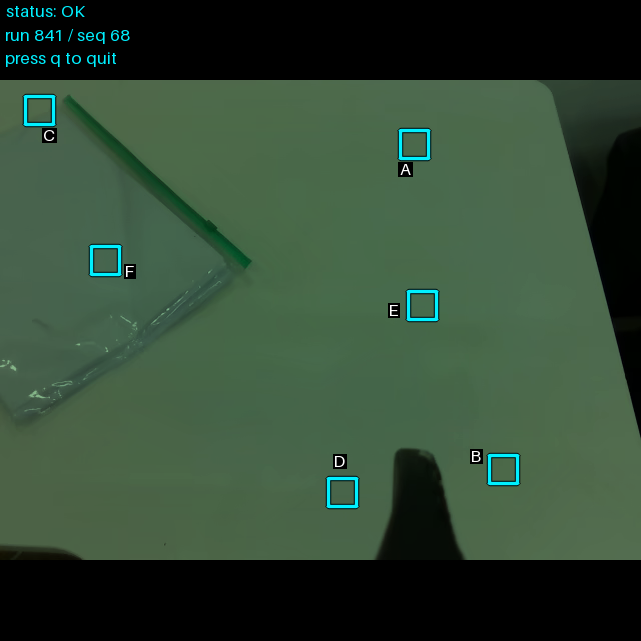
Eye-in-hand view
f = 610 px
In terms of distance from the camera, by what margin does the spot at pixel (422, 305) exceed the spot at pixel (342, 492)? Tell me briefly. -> Estimated 0.088 meters.
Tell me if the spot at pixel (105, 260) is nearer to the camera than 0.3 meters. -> no
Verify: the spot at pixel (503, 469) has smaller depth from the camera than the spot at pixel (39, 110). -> yes
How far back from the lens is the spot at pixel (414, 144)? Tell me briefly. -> 0.653 meters or so.
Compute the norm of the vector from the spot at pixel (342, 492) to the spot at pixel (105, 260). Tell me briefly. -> 0.299 meters or so.
